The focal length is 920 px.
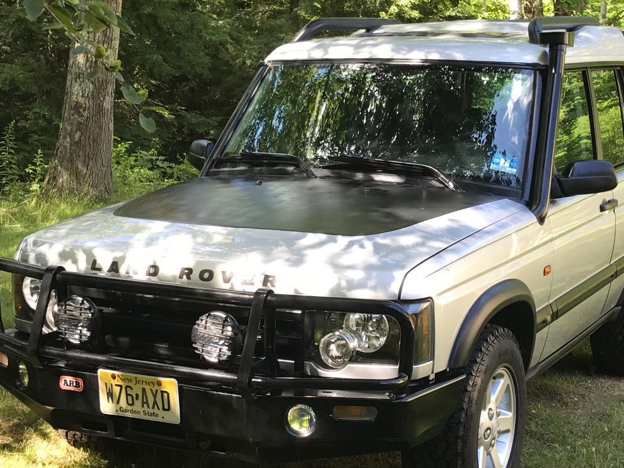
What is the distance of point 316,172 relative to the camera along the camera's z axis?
452 cm

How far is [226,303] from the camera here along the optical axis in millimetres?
3236

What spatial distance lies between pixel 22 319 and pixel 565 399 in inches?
127

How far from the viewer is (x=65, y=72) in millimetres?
19893

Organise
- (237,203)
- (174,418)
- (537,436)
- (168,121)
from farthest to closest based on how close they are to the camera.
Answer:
1. (168,121)
2. (537,436)
3. (237,203)
4. (174,418)

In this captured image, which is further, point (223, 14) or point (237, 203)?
point (223, 14)

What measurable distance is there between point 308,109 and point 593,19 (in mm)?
1904

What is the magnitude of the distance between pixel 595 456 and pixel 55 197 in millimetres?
8102

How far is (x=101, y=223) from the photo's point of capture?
398cm

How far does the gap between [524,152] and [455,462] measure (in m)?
1.55

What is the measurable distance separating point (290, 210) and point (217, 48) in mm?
20281

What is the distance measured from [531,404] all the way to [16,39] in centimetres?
1697

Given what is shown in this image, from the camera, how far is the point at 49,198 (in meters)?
11.1

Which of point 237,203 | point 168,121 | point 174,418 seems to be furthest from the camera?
point 168,121

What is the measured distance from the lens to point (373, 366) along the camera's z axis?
326 cm

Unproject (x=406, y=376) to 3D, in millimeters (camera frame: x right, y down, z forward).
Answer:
(328, 496, 3181)

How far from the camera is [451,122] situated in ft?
14.5

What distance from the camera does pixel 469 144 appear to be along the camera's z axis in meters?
4.37

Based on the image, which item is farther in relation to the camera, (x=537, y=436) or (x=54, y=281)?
(x=537, y=436)

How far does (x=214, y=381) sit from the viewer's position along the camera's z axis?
3233 millimetres

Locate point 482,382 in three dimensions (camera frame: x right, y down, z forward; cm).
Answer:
(67, 59, 360)

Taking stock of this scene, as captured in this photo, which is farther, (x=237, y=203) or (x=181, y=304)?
(x=237, y=203)

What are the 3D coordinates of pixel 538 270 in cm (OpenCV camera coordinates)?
(104, 17, 415)
